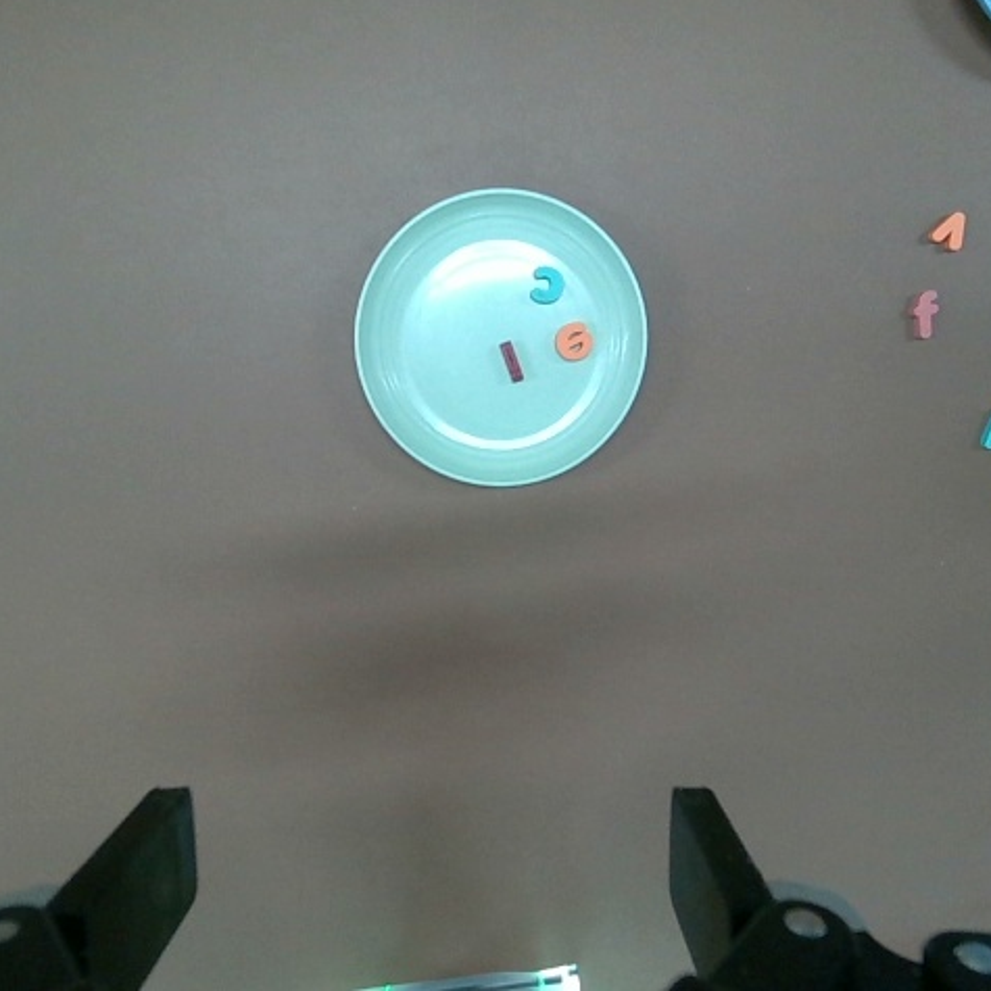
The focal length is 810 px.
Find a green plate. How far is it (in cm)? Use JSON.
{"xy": [468, 380], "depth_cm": 57.0}
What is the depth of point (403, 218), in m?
0.55
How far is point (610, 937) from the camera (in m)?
0.67
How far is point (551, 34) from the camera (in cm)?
53.3
